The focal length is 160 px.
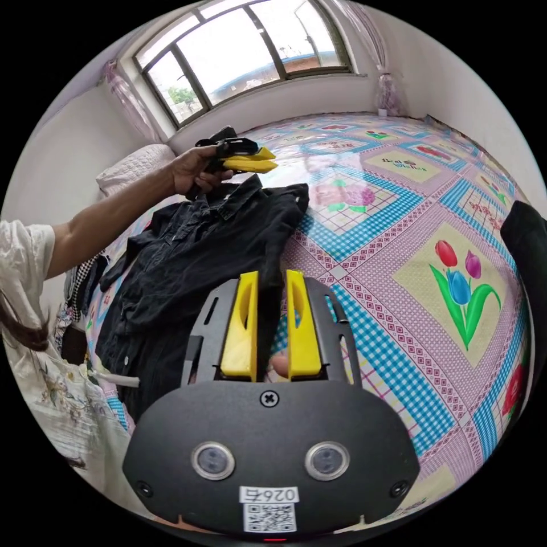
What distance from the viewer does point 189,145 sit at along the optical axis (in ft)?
5.027

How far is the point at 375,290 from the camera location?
205 millimetres

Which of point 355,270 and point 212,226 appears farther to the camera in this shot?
point 212,226

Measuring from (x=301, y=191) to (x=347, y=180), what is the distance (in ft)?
0.508

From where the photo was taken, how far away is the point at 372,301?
200 millimetres

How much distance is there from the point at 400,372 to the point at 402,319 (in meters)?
0.071

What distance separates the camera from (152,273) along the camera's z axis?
1.190 ft

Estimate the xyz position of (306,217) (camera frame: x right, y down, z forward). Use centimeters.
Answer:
(7.1, -12.8, 32.5)

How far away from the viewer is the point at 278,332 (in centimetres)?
22.0

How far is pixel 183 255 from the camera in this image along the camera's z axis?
34.0 cm

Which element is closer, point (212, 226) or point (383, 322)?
point (383, 322)

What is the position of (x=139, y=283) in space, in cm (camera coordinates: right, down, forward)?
(-36.8, 1.7, 35.4)

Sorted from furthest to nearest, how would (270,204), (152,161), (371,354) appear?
(152,161) > (270,204) > (371,354)

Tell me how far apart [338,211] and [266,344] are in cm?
28.8

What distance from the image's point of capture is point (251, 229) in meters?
0.321

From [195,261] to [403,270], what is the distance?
389 millimetres

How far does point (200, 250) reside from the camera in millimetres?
334

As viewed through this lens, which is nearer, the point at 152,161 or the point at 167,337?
the point at 167,337

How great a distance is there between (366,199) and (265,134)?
1.134 metres

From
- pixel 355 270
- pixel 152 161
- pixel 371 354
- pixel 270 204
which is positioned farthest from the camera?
pixel 152 161

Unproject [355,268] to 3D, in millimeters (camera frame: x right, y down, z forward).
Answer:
(129, -14, 233)

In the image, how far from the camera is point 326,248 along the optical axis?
0.880ft

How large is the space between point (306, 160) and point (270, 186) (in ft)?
0.636
